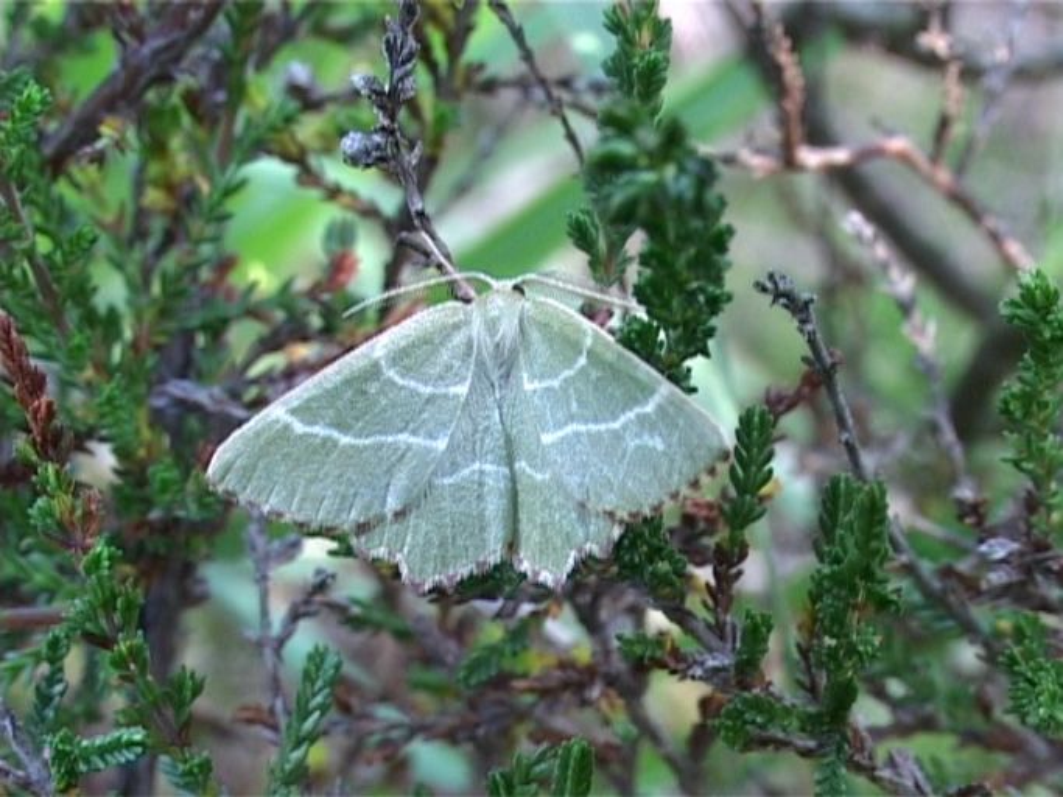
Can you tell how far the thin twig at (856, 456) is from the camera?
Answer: 11.5cm
